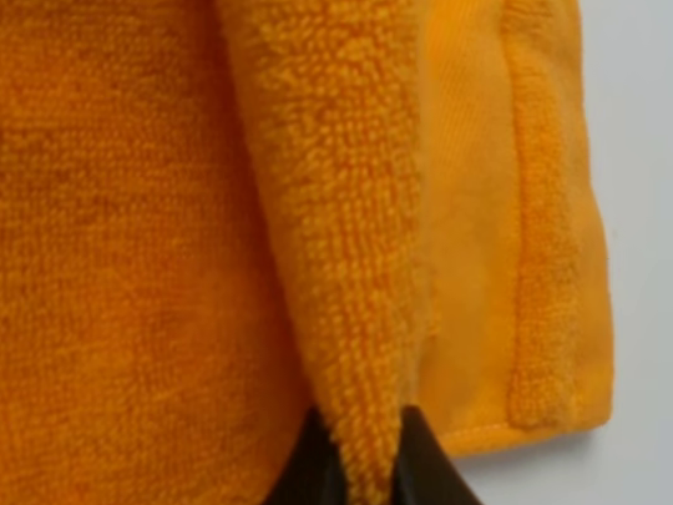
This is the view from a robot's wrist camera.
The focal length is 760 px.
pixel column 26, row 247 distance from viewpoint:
105 millimeters
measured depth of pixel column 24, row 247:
105 millimeters
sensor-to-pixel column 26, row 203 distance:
104 millimeters
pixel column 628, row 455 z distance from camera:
99 millimeters
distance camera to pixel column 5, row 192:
103 millimeters
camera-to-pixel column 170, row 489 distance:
115 millimeters
